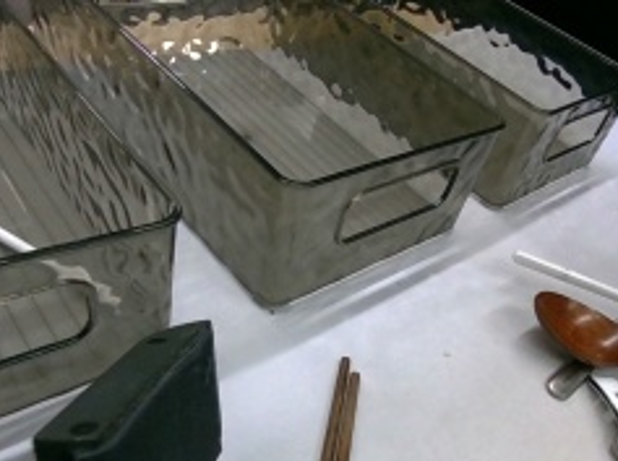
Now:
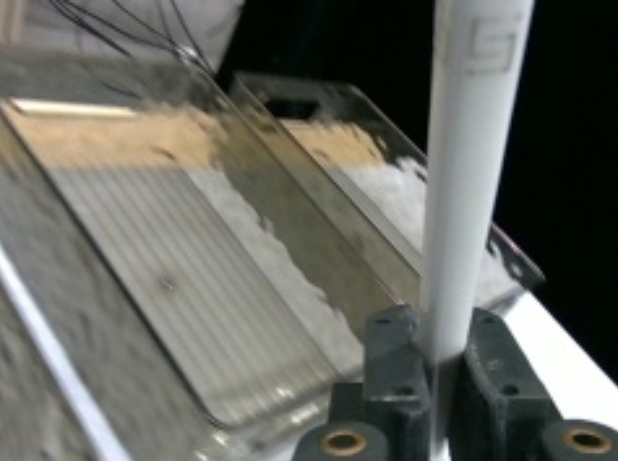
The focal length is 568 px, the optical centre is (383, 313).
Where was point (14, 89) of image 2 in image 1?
out of view
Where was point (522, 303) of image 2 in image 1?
out of view
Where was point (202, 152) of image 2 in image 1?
[262, 27]
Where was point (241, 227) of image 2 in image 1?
[310, 87]
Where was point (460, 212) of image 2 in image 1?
moved
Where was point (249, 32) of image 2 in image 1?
out of view
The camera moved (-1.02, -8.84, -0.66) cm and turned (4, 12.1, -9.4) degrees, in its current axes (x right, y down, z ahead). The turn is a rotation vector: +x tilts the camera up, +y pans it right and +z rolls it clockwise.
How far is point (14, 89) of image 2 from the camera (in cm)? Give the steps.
Match in image 1: out of view, so can't triangulate
Depth by eye ≈ 33.0 cm
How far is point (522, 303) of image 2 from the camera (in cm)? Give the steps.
Match in image 1: out of view, so can't triangulate
Depth by eye ≈ 58.7 cm
